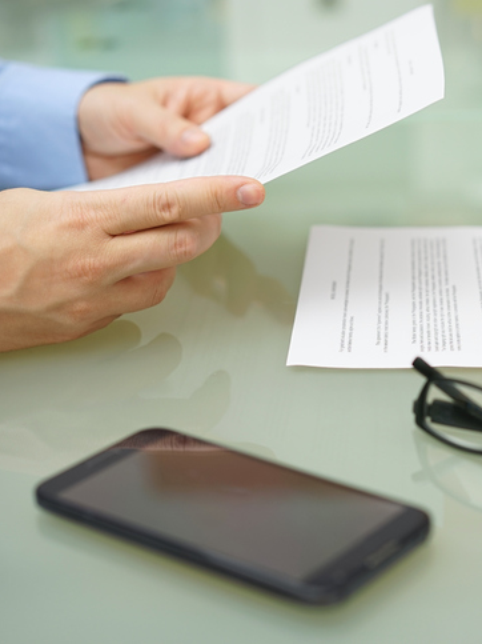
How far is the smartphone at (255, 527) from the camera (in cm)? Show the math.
Opposite edges: (77, 465), (392, 564)
Physical size parallel to the image plane ~ 12.6 cm
Apparent size = sqrt((392 - 77)**2 + (564 - 465)**2) = 330 px
Focal length ~ 1470 px
Distance = focal length * physical size / apparent size = 1470 * 12.6 / 330 = 56.1 cm
